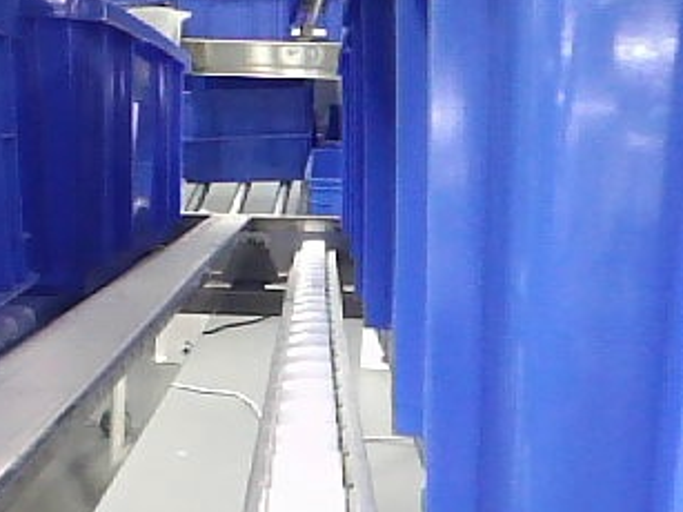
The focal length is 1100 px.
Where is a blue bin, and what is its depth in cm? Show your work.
Pixel: (101, 79)
Edges: (103, 1), (103, 283)
Apparent size = 283 - 1 = 282 px
Actual size ≈ 16.4 cm
Depth = focal length * actual size / apparent size = 1100 * 16.4 / 282 = 64.0 cm
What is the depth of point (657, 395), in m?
0.20
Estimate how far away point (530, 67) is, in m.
0.19
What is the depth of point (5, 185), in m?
0.56
